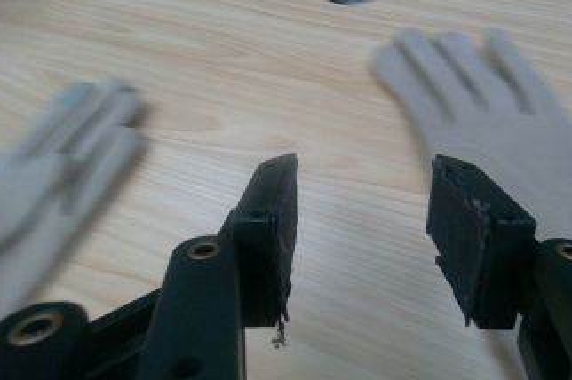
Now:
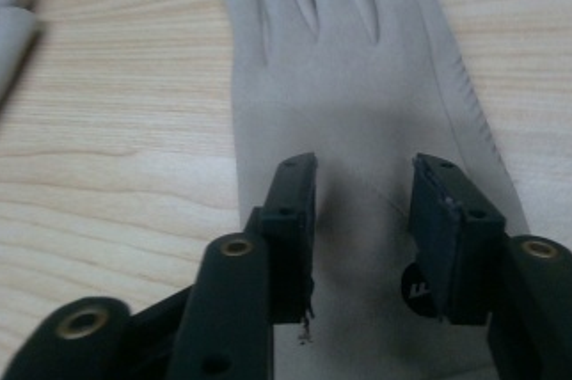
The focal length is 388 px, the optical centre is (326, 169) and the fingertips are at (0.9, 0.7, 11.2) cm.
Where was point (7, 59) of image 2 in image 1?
[112, 174]
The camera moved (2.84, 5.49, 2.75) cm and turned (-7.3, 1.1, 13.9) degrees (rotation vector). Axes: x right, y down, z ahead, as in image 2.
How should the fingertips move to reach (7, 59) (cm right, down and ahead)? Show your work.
Match in image 1: (112, 174)
Lens distortion: small
With the camera's turn undone = (112, 174) rotated by (7.3, -1.1, -13.9) degrees = (104, 177)
Shift in y = 177 - 59 = 118 px
Pixels from centre = 177 - 169 = 8 px
Depth = (focal length * move down - pixels from centre * move ahead) / shift = (388 * 5.49 - 8 * 2.75) / 118 = (2130.12 - 22) / 118 = 2108.12 / 118 = 17.9 cm
Right of the camera ≈ -14.9 cm
Down from the camera ≈ -5.2 cm
From the fingertips = (right, down, depth) - fingertips = (-14.9, -5.2, 17.9) - (0.9, 0.7, 11.2) = (-15.8, -5.9, 6.7) cm
Would closing now pinch that exact spot? no
